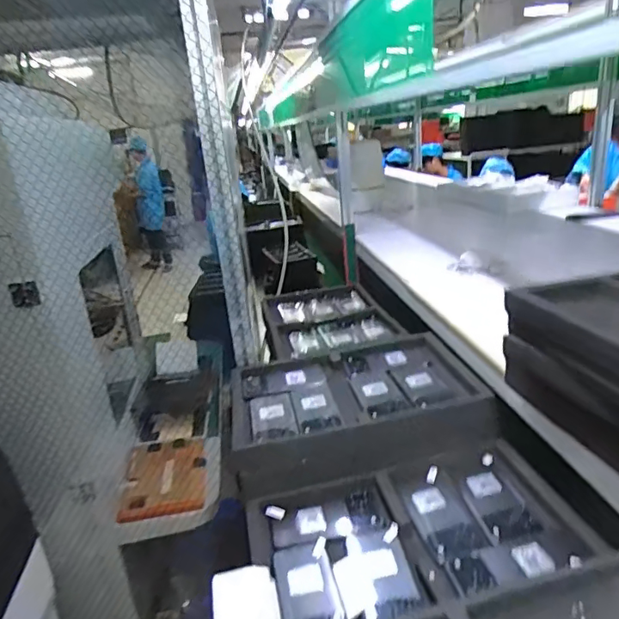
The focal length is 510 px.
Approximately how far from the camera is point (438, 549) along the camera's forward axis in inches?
26.32

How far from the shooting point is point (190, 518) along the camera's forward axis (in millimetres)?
1203

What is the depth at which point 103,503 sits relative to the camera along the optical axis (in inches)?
49.95

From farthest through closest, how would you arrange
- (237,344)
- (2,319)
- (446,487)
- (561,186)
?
(561,186), (2,319), (237,344), (446,487)

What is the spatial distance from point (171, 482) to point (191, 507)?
33.0 centimetres

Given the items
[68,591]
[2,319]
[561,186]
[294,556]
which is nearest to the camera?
[294,556]

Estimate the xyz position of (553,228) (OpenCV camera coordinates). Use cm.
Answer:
(95.5, -31.8, 201.8)

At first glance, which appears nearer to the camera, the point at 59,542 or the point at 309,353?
the point at 309,353

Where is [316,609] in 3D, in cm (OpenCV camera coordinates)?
(0.9, 35.8, 61.3)

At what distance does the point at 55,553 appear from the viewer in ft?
4.357

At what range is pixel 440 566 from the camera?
641 mm

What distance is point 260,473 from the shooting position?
2.544 ft

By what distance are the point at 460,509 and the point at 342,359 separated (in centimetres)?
39.8

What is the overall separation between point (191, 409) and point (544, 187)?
1.665m

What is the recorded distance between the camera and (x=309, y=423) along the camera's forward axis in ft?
2.810

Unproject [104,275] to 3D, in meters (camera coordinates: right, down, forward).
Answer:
(-0.873, -0.145, 2.192)

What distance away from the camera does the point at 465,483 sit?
0.776 metres

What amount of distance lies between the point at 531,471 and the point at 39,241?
3.257ft

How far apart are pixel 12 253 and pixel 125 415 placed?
2.779ft

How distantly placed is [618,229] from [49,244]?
170.7 centimetres

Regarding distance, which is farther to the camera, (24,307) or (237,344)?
(24,307)

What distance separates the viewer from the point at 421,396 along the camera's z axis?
2.858ft

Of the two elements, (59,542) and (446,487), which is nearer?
(446,487)
